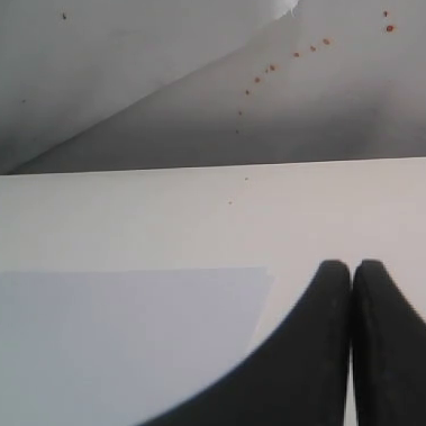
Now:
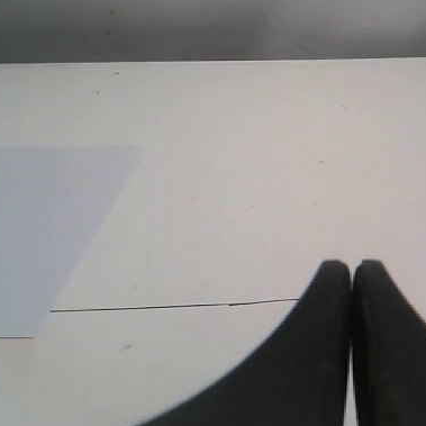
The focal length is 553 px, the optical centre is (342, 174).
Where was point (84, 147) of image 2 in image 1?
[221, 269]
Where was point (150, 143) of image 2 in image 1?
[278, 264]
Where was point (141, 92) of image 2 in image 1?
[267, 201]
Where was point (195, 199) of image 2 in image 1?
hidden
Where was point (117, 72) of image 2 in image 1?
[245, 176]
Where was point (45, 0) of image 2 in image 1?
[182, 106]
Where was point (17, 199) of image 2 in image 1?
[165, 331]
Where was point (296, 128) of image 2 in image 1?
[417, 247]
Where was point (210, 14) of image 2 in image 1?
[329, 111]
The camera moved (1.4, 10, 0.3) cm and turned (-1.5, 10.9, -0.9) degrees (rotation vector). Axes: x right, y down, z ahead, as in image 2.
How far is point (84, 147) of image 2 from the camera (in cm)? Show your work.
In image 1: (221, 269)
Lens distortion: small
Corrected for the turn = (221, 269) rotated by (1.5, -10.9, 0.9) degrees = (104, 257)
Disparity in y = 257 - 147 = 110 px
Pixels from centre = 257 - 174 = 83 px
Depth = (focal length × move down - pixels from centre × move ahead) / disparity = (553 × 10 - 83 × 0.3) / 110 = (5530 - 24.9) / 110 = 5505.1 / 110 = 50.0 cm
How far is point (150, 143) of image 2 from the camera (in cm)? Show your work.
In image 1: (278, 264)
Lens distortion: small
Corrected for the turn = (278, 264) rotated by (1.5, -10.9, 0.9) degrees = (167, 251)
Disparity in y = 251 - 143 = 108 px
Pixels from centre = 251 - 174 = 77 px
Depth = (focal length × move down - pixels from centre × move ahead) / disparity = (553 × 10 - 77 × 0.3) / 108 = (5530 - 23.1) / 108 = 5506.9 / 108 = 51.0 cm
